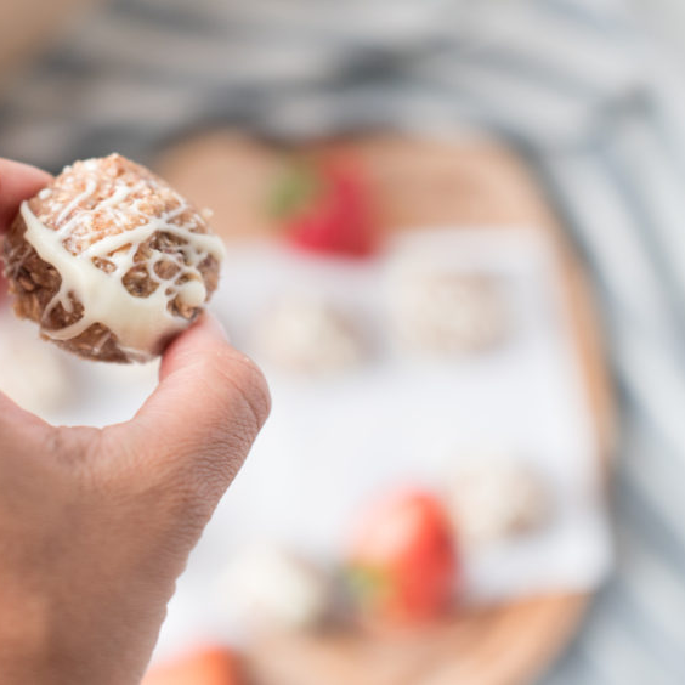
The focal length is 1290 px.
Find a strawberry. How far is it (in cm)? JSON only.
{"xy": [405, 560], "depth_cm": 35.0}
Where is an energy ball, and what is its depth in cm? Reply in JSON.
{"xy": [111, 261], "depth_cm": 21.2}
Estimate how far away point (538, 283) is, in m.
0.388
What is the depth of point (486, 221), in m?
0.395
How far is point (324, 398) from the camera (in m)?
0.386
